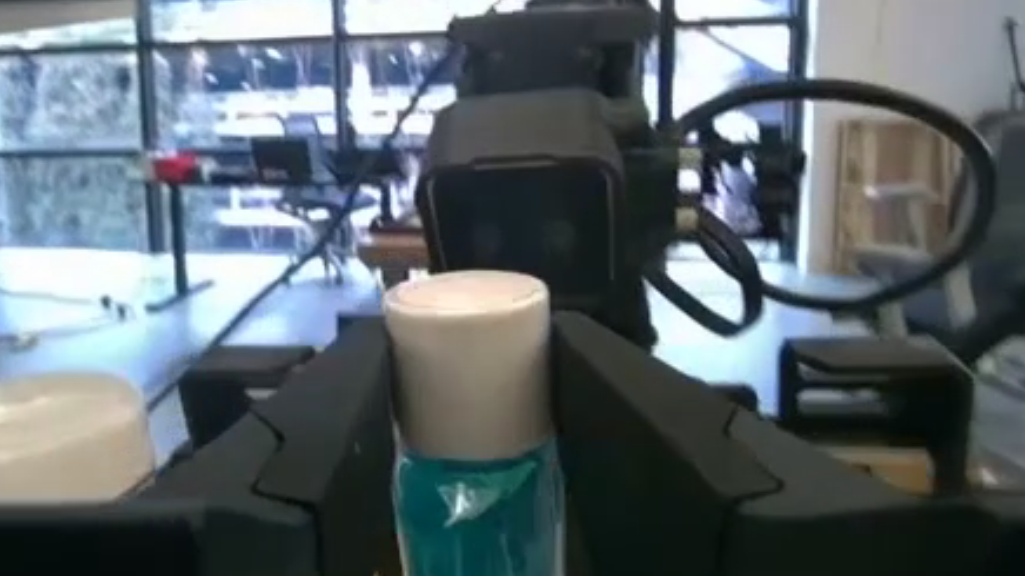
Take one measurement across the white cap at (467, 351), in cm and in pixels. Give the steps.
True size ≈ 2.5 cm
Edges: (466, 271), (469, 459)
Size in pixels = sqrt((469 - 466)^2 + (459 - 271)^2) = 188 px
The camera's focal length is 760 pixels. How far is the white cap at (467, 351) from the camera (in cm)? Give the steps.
Depth = focal length * true size / size in pixels = 760 * 2.5 / 188 = 10.1 cm
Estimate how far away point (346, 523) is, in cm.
6.8
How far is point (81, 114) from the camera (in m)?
5.032
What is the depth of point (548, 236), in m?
0.184
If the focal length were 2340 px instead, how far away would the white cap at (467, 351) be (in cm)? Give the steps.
Depth = focal length * true size / size in pixels = 2340 * 2.5 / 188 = 31.1 cm
